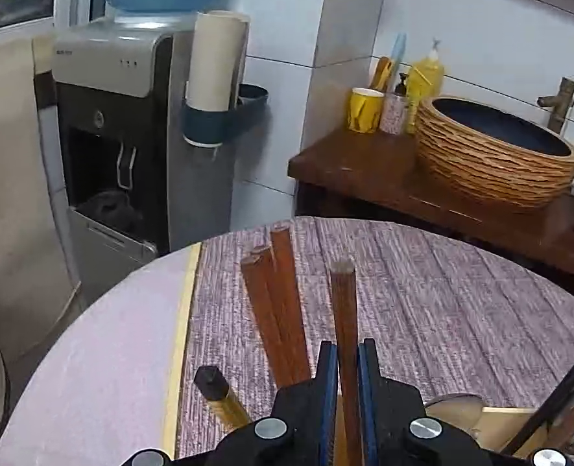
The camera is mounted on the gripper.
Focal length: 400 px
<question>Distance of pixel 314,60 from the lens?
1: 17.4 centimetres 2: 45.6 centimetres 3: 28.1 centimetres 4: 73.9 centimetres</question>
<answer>4: 73.9 centimetres</answer>
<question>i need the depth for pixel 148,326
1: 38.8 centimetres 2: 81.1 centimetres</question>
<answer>1: 38.8 centimetres</answer>
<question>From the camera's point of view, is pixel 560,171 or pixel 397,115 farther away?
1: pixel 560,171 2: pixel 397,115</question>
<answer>2: pixel 397,115</answer>
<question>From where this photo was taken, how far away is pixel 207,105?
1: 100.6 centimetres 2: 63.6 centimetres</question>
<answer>2: 63.6 centimetres</answer>
